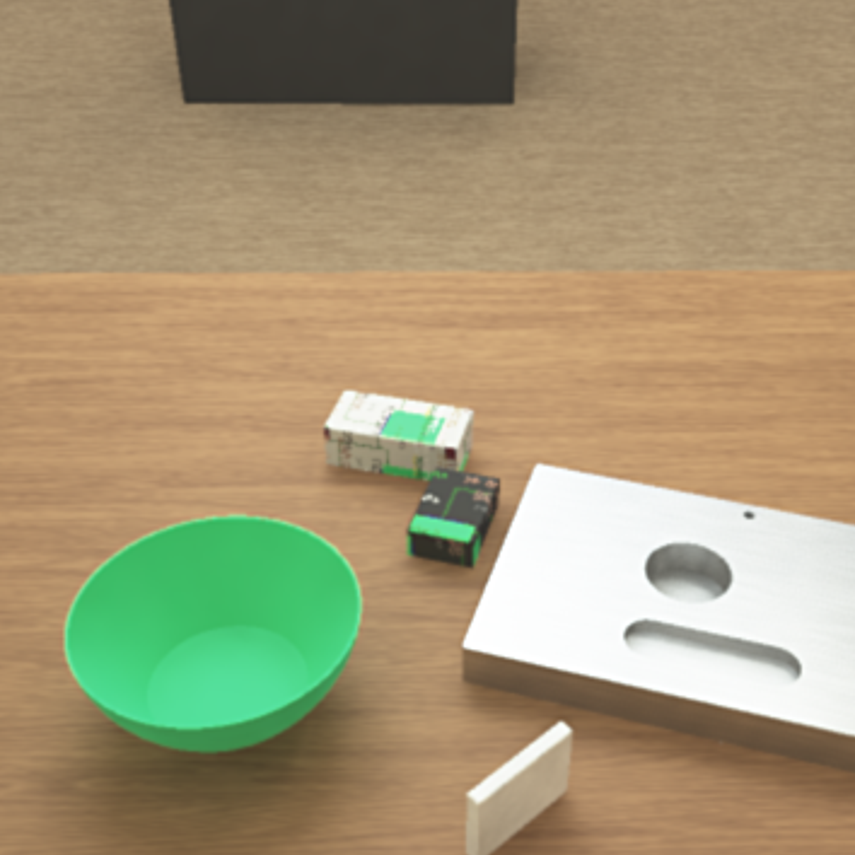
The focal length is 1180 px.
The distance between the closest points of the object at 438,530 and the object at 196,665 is 70 millimetres.
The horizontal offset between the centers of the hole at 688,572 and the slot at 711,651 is 57 millimetres.
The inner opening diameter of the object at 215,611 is 135 millimetres.
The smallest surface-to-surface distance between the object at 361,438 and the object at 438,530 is 9 millimetres.
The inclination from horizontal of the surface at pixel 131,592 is 64 deg.
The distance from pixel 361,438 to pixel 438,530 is 92 millimetres.
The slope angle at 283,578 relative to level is 58 deg.
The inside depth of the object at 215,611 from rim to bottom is 51 millimetres.
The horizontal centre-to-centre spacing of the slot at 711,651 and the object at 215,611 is 241 millimetres.
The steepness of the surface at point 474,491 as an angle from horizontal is 0 deg.
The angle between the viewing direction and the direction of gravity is 53 deg.
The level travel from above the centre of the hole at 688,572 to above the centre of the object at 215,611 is 245 millimetres.
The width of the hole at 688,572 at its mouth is 47 millimetres.
